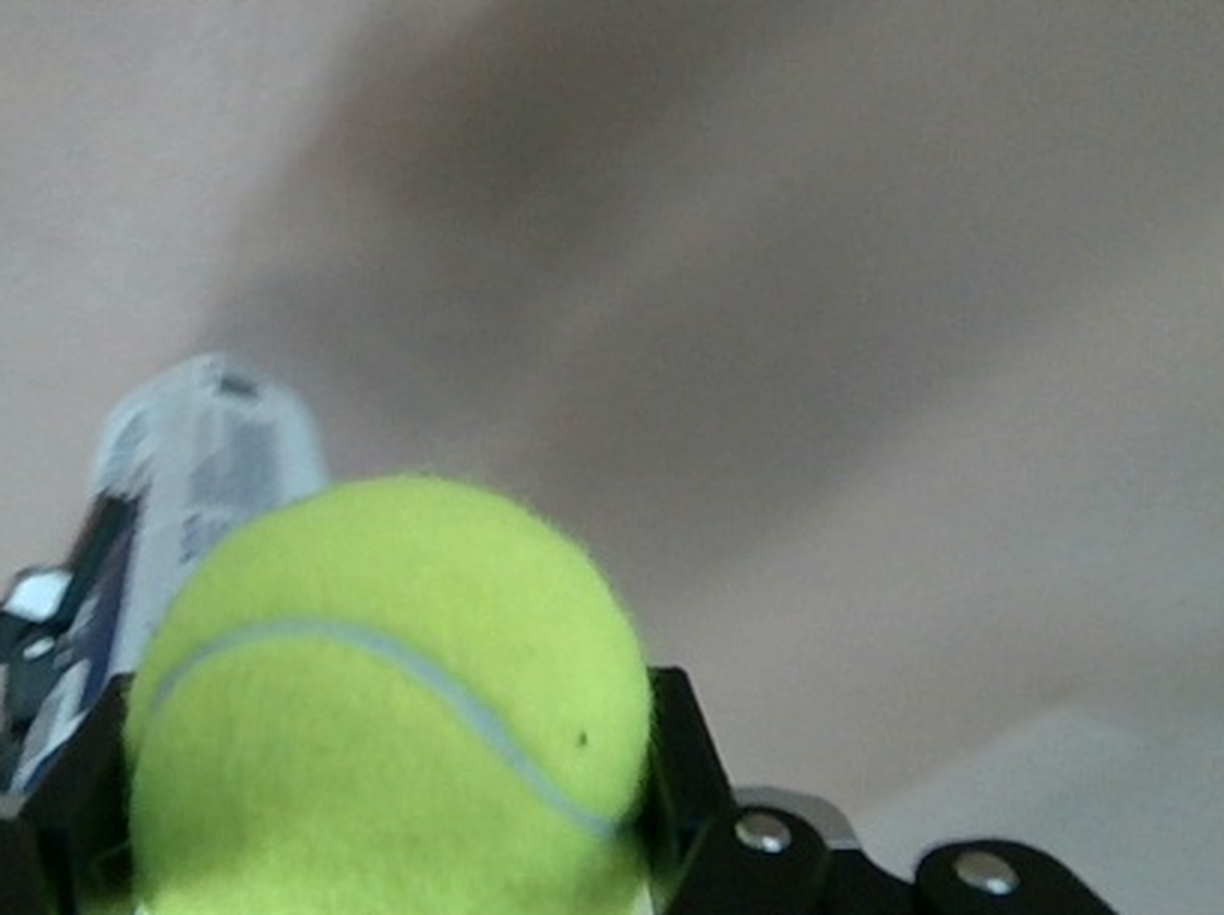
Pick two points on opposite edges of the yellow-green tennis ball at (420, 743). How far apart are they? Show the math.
True span ≈ 5.9 cm
Endpoints: (130, 743), (647, 743)
Apparent span = 647 − 130 = 517 px
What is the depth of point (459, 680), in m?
0.12
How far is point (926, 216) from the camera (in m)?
0.41
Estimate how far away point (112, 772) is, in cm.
13.1
